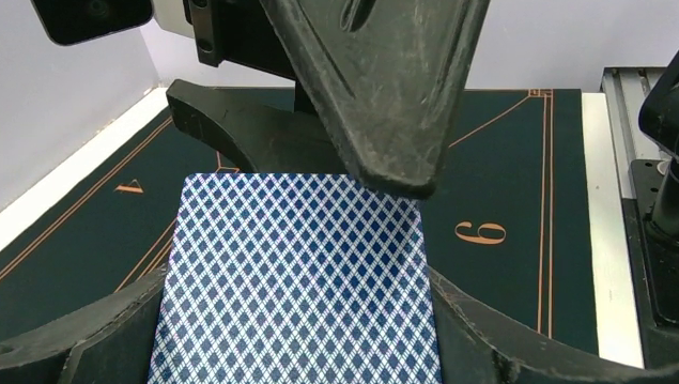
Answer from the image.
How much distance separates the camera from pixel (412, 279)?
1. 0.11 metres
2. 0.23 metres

1. 0.11 metres

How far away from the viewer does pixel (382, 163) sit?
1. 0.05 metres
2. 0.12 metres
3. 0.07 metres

3. 0.07 metres

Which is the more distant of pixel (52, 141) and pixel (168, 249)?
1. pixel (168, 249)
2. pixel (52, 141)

2. pixel (52, 141)

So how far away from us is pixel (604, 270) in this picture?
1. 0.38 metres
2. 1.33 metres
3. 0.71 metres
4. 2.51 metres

1. 0.38 metres

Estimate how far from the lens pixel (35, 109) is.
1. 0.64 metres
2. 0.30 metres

1. 0.64 metres

